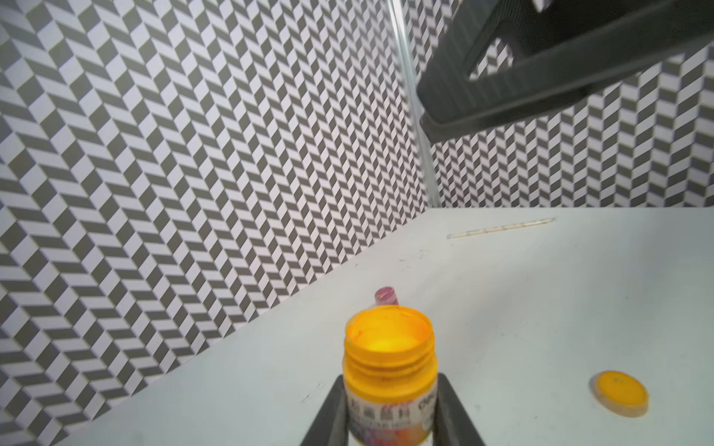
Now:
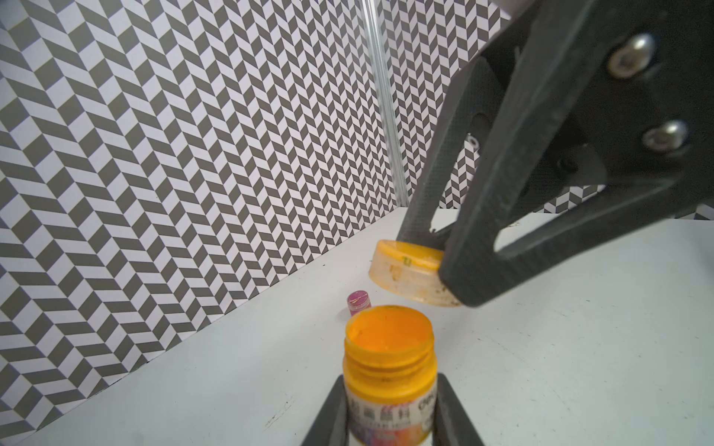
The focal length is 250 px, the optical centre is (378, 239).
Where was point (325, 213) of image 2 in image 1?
[344, 224]
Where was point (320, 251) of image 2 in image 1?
[340, 261]
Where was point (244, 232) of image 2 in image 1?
[266, 245]
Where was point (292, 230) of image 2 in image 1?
[312, 241]
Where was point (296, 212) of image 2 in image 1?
[315, 224]
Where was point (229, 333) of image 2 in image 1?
[254, 338]
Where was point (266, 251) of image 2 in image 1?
[286, 262]
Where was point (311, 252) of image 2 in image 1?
[331, 262]
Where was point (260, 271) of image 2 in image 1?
[283, 279]
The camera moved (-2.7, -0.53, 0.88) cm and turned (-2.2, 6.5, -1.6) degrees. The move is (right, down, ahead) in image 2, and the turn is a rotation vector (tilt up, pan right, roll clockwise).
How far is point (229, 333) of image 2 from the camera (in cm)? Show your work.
In image 1: (254, 338)
Lens distortion: small
Without the rotation = (254, 338) rotated by (2.2, -6.5, 1.6) degrees = (216, 329)
Parallax in x = 216 - 229 = -13 px
Pixels from centre = 216 - 378 = -162 px
Depth = (focal length * move right - pixels from centre * move ahead) / parallax = (250 * (-2.7) - (-162) * 0.88) / (-13) = (-675 - (-142.56)) / (-13) = -532.44 / (-13) = 41.0 cm
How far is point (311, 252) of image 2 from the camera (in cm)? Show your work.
In image 1: (331, 262)
Lens distortion: small
Without the rotation = (331, 262) rotated by (2.2, -6.5, 1.6) degrees = (301, 251)
Parallax in x = 301 - 311 = -10 px
Pixels from centre = 301 - 378 = -77 px
Depth = (focal length * move right - pixels from centre * move ahead) / parallax = (250 * (-2.7) - (-77) * 0.88) / (-10) = (-675 - (-67.76)) / (-10) = -607.24 / (-10) = 60.7 cm
